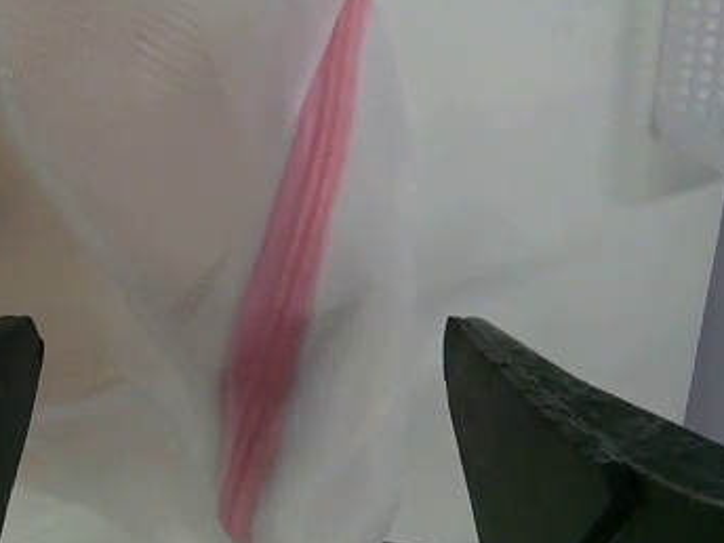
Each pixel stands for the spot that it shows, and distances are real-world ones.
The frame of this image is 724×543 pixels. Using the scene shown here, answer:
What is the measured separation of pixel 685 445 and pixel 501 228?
0.370m

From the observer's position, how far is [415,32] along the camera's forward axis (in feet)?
1.191

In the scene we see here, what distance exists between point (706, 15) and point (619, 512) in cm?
50.1

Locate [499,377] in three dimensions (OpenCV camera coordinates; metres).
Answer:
(0.019, 0.015, 0.117)

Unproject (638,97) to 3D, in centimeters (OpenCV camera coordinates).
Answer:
(17.4, -11.1, 53.8)

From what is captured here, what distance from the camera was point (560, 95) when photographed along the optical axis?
1.536 ft

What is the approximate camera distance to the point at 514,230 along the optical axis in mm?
467

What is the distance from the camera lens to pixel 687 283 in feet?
2.234

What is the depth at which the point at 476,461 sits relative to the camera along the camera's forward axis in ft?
0.428

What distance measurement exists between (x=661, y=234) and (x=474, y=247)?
0.240 metres

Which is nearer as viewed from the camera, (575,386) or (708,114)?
(575,386)

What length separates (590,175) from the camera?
1.696 ft

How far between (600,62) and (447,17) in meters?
0.153

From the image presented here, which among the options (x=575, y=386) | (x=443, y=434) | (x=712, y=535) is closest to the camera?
(x=712, y=535)

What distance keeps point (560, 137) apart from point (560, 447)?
1.337 feet

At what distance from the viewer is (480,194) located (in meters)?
0.434

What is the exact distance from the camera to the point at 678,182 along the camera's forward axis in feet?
2.032

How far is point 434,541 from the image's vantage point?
0.488 m

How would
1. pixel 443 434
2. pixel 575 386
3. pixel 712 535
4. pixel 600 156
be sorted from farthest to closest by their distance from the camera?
pixel 600 156 → pixel 443 434 → pixel 575 386 → pixel 712 535

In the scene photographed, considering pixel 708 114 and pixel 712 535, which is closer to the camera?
pixel 712 535

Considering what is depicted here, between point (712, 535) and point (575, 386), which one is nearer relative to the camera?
point (712, 535)

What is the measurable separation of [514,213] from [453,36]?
0.117 meters

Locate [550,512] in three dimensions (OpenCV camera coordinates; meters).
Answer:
(0.021, 0.028, 0.098)
